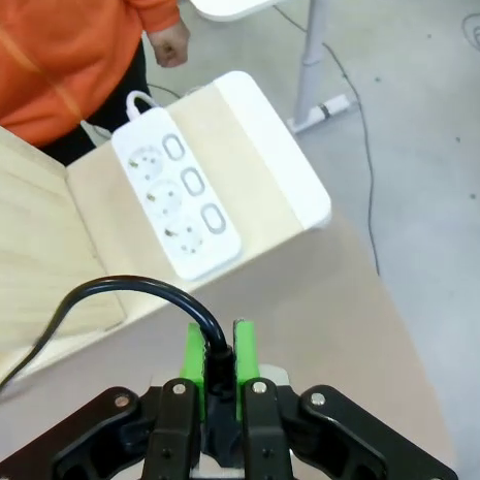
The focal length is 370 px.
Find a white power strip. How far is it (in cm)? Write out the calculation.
Location: (181, 200)
Edge pixels: (142, 205), (201, 171)
Apparent size = √((201 - 142)² + (205 - 171)²) = 68 px
Real size ≈ 6.7 cm
Distance from the camera = focal length · real size / apparent size = 370 · 6.7 / 68 = 36.5 cm
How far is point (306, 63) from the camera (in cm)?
95.6
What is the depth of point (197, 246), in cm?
34.8
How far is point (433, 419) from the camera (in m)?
0.372
